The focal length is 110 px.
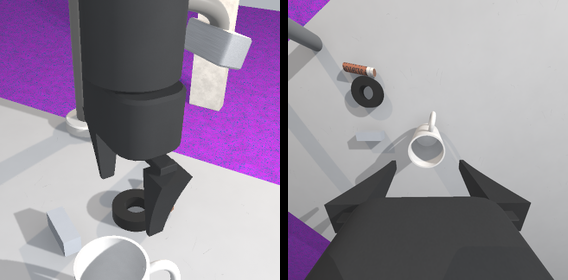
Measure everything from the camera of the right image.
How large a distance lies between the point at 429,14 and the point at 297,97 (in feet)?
1.211

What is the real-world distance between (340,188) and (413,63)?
0.447m

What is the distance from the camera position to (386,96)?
0.268 m

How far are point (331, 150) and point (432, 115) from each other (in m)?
0.325

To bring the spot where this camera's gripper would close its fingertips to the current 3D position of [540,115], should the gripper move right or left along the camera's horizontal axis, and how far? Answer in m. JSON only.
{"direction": "right", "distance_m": 0.301}

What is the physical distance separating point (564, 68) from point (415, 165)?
44.7 cm

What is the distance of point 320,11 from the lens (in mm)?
216

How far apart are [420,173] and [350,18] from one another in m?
0.404

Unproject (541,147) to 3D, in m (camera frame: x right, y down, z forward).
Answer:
(0.337, 0.021, 0.314)

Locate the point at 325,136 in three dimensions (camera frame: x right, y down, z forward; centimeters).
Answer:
(-29.0, -0.9, 30.1)

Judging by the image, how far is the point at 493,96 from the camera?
0.882 ft

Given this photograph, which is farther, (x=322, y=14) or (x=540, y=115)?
(x=540, y=115)

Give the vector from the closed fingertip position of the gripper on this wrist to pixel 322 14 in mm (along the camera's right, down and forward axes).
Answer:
(-216, -286, 93)

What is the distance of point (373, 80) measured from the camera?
0.240m

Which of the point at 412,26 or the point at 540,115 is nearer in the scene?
the point at 412,26

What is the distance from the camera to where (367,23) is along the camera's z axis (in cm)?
22.3

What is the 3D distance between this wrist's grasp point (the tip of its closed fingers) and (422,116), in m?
0.184

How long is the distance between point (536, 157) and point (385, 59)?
1.630 feet

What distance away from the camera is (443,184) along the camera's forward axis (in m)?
0.356

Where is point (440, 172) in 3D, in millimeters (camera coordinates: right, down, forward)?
(39, 105, 340)

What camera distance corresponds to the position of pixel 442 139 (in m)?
0.305

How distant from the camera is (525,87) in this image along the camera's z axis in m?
0.262

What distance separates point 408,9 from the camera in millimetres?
216
